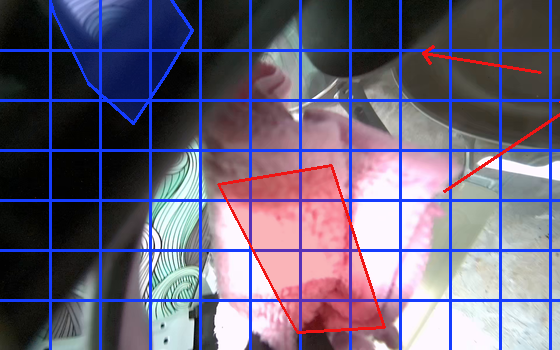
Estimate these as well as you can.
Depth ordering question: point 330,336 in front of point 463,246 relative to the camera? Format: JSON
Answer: {"result": true}
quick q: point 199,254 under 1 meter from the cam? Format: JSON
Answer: {"result": true}
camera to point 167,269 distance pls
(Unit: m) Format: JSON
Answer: {"result_m": 0.580}
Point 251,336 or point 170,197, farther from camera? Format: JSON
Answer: {"result": "point 170,197"}
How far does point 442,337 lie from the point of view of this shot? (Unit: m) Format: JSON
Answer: {"result_m": 0.217}
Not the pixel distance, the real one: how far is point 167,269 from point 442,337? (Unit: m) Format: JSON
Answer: {"result_m": 0.643}
